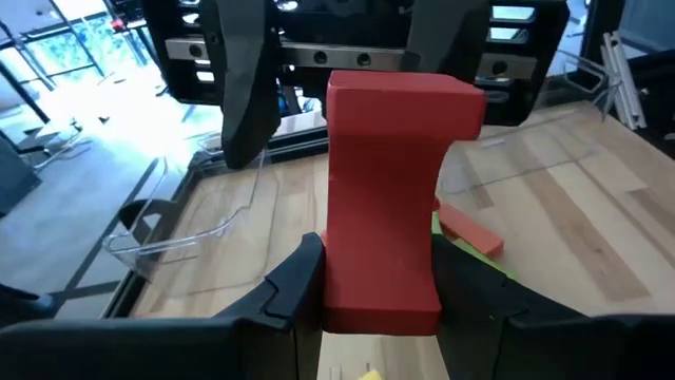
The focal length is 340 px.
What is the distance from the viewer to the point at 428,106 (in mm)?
71

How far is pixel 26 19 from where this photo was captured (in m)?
3.182

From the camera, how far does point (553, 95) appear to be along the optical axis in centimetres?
58.6

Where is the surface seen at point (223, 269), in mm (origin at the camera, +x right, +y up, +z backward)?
(-161, -105, -467)

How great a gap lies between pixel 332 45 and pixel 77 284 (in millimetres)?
2231

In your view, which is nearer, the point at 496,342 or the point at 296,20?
the point at 496,342

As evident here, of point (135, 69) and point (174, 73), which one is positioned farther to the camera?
point (135, 69)

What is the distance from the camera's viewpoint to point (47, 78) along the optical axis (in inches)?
135.23

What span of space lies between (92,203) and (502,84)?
9.783 feet

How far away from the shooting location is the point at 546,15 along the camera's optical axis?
14.2 cm

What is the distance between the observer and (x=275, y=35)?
0.150 metres

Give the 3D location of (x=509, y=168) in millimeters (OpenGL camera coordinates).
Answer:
(244, 36, -491)

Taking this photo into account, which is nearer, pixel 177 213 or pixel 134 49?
pixel 177 213

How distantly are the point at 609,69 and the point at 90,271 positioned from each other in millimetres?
2327

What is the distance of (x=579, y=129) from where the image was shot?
521 mm

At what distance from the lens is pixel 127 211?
0.565 meters

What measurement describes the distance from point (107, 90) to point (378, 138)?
4619mm

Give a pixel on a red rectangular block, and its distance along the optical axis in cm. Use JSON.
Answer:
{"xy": [390, 179], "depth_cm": 8.6}
